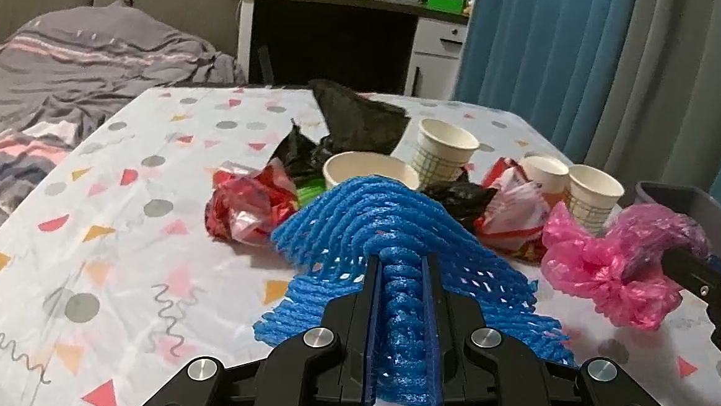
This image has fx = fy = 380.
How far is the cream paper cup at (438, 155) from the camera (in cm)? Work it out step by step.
Actual size: about 5.5 cm
Edge pixels: (416, 151), (468, 162)
Size in pixels = sqrt((468 - 416)^2 + (162 - 151)^2) = 53 px
Distance = focal length * actual size / size in pixels = 380 * 5.5 / 53 = 39.4 cm
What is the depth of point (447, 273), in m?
0.136
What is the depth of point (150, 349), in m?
0.189
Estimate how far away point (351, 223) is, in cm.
13.2
